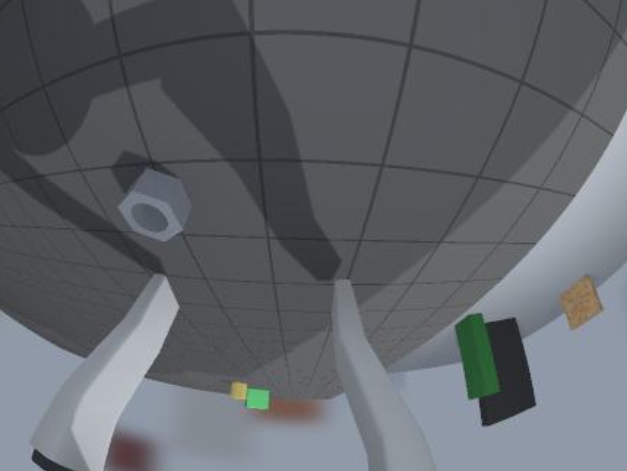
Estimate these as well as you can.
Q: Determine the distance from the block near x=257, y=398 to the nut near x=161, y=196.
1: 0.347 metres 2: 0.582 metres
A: 2: 0.582 metres
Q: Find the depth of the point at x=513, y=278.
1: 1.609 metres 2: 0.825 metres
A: 1: 1.609 metres
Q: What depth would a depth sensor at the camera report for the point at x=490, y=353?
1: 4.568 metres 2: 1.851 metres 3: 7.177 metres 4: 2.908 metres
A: 2: 1.851 metres
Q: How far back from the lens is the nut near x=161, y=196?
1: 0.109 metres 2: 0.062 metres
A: 2: 0.062 metres
